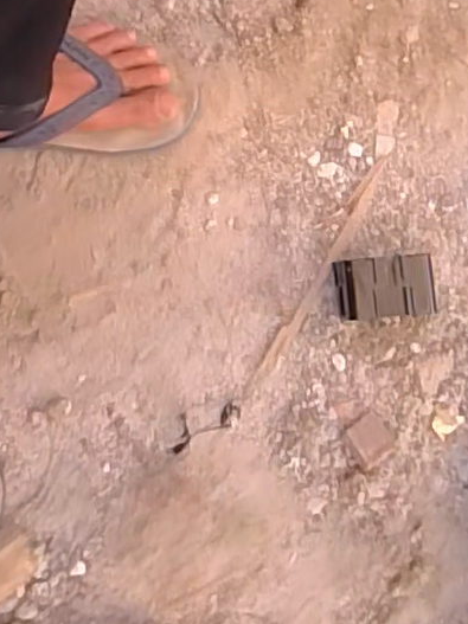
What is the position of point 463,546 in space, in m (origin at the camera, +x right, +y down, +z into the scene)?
(0.168, 0.164, 0.557)

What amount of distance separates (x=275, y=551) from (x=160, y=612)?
0.09 m

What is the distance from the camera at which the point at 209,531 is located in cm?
56.5

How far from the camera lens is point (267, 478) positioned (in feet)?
1.90

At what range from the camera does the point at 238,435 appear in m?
0.58

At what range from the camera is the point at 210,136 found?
58.4cm

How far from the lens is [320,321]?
587mm

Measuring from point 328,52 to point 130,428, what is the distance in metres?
0.36

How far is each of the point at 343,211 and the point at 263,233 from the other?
70mm

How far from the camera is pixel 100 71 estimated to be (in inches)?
21.57

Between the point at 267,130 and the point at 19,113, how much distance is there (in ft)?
0.69

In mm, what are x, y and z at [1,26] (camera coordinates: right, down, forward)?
(-125, -152, 355)

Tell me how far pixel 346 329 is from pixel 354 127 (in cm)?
17.4

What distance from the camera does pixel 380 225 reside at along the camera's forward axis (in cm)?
59.0

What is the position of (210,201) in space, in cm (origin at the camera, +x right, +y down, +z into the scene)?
(-2.0, -9.3, 57.6)

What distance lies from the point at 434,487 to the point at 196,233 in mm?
270

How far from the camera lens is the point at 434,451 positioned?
1.890ft

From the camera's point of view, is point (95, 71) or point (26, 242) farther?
point (26, 242)

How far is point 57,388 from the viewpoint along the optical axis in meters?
0.60
